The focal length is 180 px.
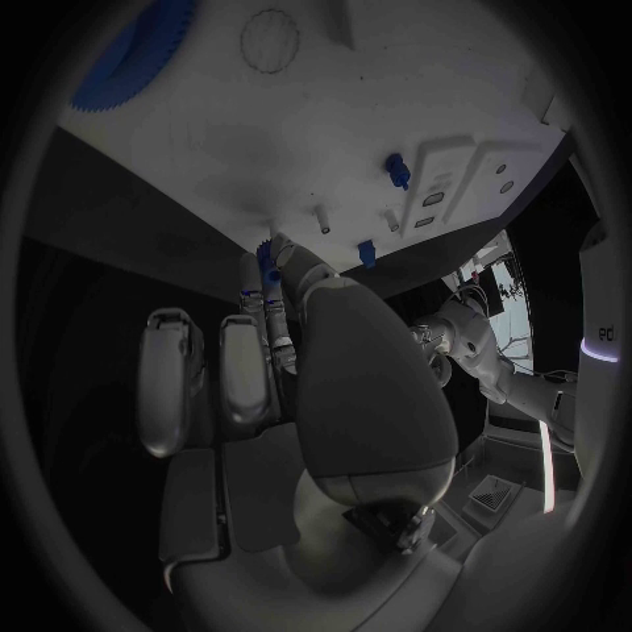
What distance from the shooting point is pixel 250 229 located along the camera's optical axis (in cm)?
13.2

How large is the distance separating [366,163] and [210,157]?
99 mm

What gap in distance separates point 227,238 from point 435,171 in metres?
0.178

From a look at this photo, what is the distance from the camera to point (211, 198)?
0.303 feet

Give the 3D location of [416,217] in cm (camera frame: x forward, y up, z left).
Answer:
(16.1, 8.5, -11.4)

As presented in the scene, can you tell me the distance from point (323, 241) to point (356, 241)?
0.045 metres

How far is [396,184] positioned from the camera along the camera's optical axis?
0.342 ft

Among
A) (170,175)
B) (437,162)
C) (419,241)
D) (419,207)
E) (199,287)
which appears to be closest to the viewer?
(170,175)

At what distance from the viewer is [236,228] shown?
0.411 ft

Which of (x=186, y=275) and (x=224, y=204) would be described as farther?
(x=186, y=275)

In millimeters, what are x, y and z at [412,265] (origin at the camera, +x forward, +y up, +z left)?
(340, 87, -219)

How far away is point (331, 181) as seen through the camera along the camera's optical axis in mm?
112

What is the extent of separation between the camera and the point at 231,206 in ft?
0.341

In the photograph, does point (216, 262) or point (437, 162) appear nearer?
point (437, 162)

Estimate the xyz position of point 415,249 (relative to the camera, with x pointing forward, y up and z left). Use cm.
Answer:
(26.7, 9.1, -17.9)

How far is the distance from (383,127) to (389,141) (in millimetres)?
12

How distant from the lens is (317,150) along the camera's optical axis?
0.286 ft

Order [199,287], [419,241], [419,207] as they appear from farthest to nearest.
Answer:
[419,241] → [199,287] → [419,207]

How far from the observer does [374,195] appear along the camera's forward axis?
134 mm

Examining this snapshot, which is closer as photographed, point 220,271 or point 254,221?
point 254,221

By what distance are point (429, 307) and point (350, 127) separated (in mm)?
1369

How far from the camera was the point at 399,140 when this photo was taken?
0.283ft

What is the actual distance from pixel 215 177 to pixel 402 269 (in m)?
0.365
